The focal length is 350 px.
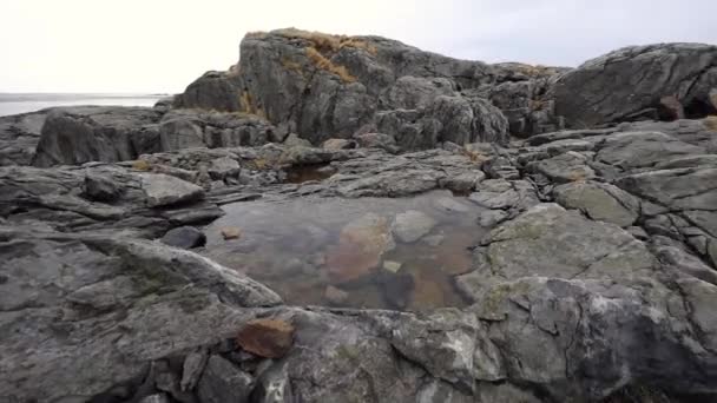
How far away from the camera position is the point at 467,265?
8.76 metres

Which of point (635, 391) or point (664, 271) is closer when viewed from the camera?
point (635, 391)

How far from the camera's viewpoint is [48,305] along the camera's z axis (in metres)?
5.83

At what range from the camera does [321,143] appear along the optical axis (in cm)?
3206

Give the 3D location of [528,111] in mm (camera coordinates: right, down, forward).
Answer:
(13438, -7114, 27734)

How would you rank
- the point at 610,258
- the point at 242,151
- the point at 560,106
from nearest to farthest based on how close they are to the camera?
1. the point at 610,258
2. the point at 242,151
3. the point at 560,106

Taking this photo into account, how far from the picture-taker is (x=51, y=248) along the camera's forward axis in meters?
7.00

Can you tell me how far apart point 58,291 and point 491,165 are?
1491cm

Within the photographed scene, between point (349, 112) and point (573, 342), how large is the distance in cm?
2836

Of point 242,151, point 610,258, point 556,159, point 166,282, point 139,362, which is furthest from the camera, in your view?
point 242,151

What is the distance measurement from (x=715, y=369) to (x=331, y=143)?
22.4 m

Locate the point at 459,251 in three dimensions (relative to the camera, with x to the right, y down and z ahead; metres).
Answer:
(2.72, 1.35, 9.48)

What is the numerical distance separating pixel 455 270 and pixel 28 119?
47380mm

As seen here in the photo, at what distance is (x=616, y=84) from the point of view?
25.3 metres

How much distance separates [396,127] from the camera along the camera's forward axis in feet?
78.2

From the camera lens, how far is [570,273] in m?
7.54

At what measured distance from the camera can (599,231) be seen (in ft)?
28.1

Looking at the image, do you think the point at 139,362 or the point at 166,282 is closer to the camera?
the point at 139,362

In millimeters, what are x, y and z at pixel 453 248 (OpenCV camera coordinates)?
(2617, 1284, 9695)

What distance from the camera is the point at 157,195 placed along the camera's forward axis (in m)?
12.0

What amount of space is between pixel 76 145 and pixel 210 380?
1120 inches

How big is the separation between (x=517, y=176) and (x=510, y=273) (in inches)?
292

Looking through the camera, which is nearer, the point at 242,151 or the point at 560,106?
the point at 242,151
